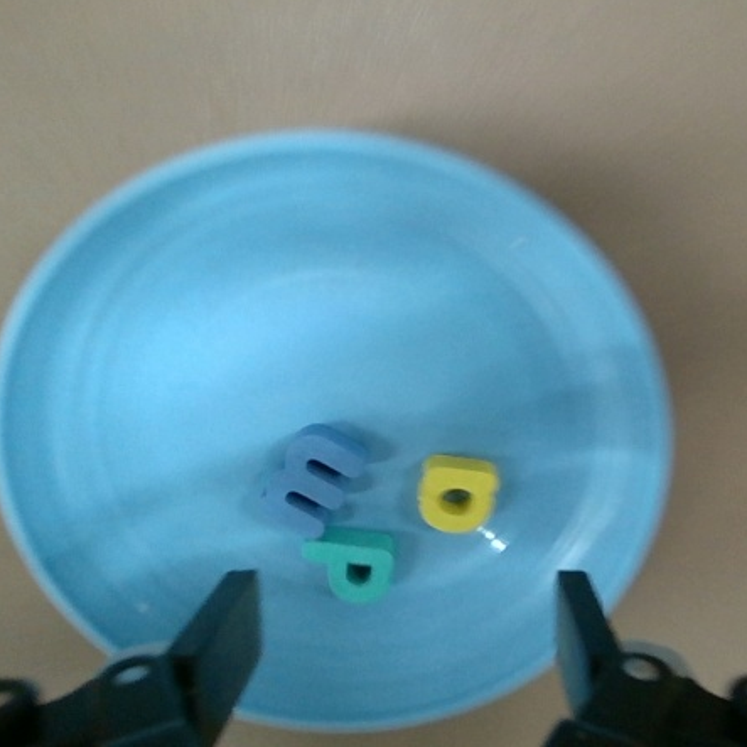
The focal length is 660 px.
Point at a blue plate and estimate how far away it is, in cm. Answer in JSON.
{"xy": [243, 326], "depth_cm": 19.6}
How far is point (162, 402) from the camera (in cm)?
20.1
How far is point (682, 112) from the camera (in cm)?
18.9
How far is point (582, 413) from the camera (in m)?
0.21
